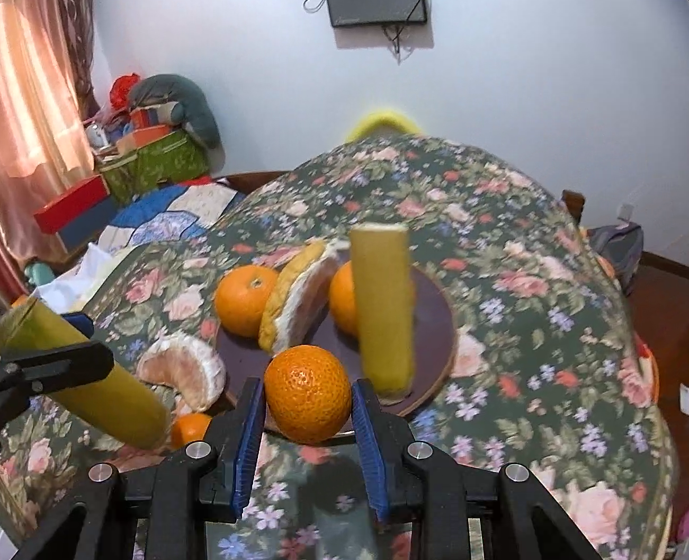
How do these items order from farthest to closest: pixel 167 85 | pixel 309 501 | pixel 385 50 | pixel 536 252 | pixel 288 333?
pixel 167 85 → pixel 385 50 → pixel 536 252 → pixel 288 333 → pixel 309 501

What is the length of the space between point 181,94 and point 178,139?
245 mm

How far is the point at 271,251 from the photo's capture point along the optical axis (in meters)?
0.38

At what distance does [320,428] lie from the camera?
4.03 inches

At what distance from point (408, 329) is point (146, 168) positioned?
5.130 ft

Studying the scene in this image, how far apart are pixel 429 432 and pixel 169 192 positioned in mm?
1126

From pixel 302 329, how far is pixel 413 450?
179mm

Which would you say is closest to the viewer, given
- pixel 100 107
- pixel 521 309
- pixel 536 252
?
pixel 521 309

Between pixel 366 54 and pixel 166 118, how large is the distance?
100.7cm

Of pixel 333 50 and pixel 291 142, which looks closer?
pixel 333 50

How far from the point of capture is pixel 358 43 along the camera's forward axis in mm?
1132

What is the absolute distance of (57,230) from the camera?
75.5 centimetres

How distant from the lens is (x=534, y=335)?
24.4 centimetres

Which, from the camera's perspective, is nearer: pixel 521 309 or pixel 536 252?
pixel 521 309

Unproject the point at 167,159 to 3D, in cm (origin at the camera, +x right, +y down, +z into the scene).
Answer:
(-84.8, -61.6, 136.8)

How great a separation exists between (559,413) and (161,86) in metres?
1.86

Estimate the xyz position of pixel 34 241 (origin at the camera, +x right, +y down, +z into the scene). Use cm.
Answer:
(-150.6, -24.3, 106.7)

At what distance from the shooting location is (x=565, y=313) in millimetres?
259

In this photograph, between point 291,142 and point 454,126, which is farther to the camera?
point 291,142

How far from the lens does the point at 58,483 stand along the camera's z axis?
13.6 cm

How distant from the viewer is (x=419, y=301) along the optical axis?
0.27 meters

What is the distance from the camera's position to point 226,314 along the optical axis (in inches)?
9.59

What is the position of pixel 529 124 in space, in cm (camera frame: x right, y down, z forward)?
(81.1, -68.1, 113.6)
